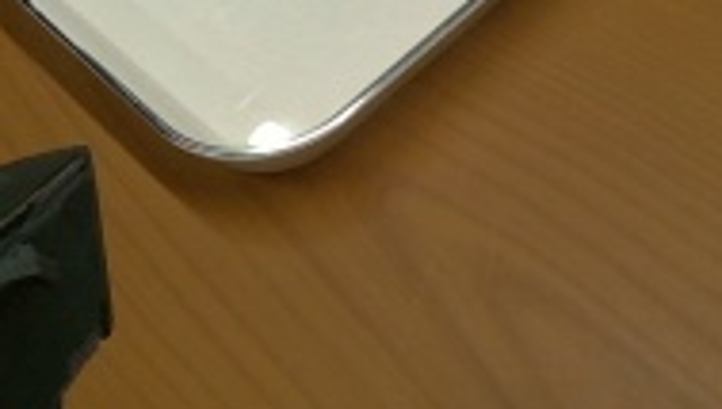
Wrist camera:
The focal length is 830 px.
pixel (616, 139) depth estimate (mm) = 193
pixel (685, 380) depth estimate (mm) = 164
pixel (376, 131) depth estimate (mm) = 206
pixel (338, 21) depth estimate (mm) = 226
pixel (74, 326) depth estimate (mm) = 85
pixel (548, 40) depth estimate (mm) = 211
